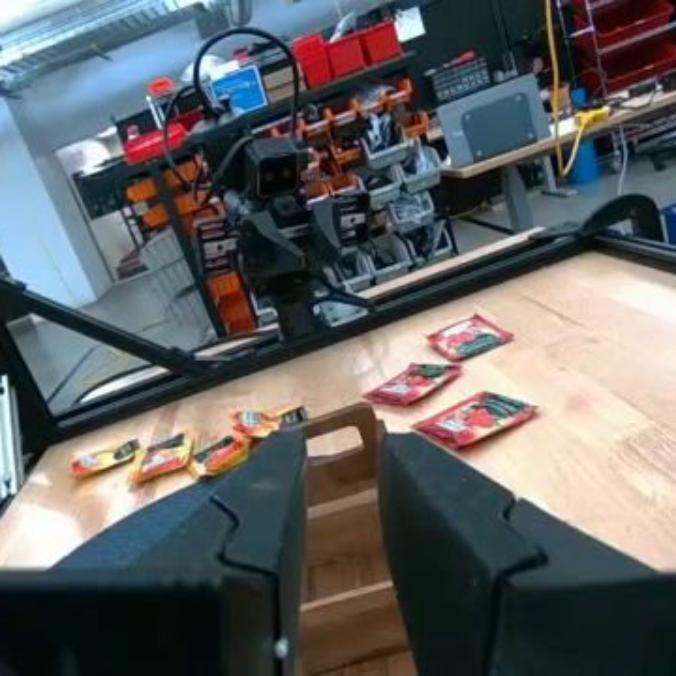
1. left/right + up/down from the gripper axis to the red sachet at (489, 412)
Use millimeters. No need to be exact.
149 to the right; 161 down
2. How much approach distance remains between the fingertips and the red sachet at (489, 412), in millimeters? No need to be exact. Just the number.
328
